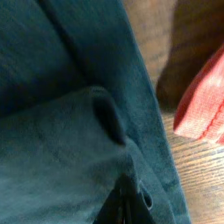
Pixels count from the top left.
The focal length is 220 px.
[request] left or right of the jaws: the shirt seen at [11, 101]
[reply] Easy: left.
